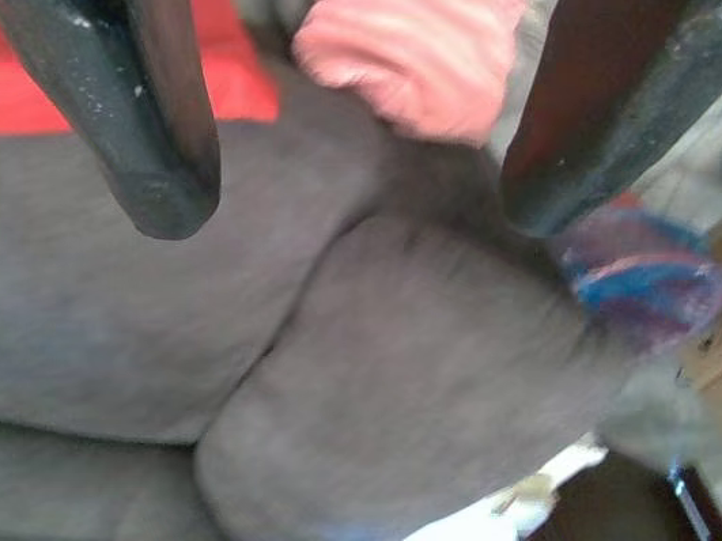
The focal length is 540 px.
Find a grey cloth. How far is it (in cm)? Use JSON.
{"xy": [433, 370], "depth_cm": 41.8}
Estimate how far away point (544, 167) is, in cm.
8.3
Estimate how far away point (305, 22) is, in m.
0.598
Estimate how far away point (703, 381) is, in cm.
100.5
